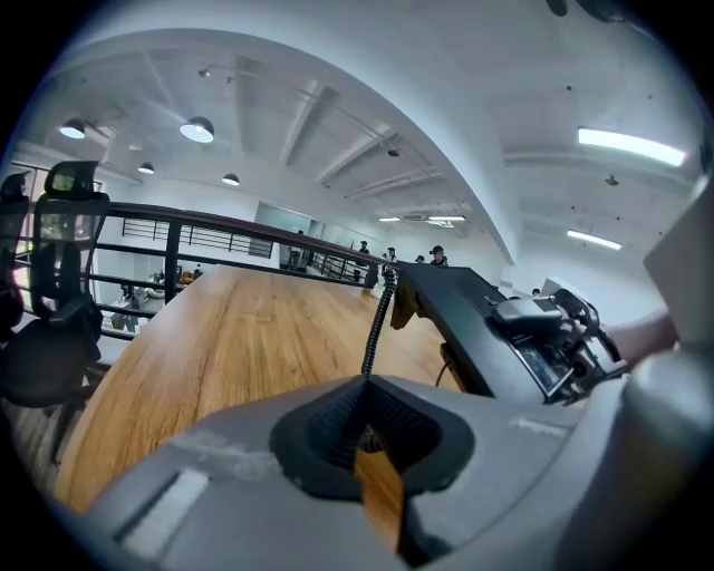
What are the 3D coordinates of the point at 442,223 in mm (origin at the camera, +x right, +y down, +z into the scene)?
(2668, -2071, 4916)

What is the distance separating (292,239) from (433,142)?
158.7 cm

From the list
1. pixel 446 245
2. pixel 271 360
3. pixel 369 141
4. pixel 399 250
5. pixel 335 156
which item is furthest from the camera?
pixel 399 250

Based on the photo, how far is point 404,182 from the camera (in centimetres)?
393.9

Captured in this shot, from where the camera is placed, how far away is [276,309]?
1.544 feet

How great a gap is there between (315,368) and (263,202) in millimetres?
6383

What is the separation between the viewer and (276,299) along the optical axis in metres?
0.54

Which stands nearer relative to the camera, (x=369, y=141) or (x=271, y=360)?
(x=271, y=360)

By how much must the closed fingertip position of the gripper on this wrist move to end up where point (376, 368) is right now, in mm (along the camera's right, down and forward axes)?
(28, 115, 221)

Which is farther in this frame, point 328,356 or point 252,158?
point 252,158

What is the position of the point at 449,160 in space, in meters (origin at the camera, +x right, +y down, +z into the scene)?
(0.941, -1.345, 1.398)

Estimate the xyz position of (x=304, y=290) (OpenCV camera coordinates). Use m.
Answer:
(-0.248, 0.012, 0.735)

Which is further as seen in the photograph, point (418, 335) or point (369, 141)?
point (369, 141)

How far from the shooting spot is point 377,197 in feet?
18.24

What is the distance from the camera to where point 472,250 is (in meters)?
4.88

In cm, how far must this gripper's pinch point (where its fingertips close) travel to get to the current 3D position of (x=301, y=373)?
20.9

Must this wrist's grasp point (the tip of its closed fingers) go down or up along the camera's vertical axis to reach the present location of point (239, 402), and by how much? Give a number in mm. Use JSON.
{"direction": "down", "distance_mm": 95}

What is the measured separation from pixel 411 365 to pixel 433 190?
5.05 meters

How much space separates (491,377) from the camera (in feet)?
0.30

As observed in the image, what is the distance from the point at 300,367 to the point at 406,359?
25.3cm

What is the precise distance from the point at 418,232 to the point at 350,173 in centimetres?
328.2

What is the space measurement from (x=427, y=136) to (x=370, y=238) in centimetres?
544.4

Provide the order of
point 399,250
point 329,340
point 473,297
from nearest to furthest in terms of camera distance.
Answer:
point 473,297
point 329,340
point 399,250

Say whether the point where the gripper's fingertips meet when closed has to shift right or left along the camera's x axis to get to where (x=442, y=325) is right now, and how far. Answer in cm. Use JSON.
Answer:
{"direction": "right", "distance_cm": 6.6}

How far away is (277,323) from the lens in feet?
1.29

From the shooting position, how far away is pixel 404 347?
452 millimetres

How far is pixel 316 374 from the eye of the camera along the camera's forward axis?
0.27 m
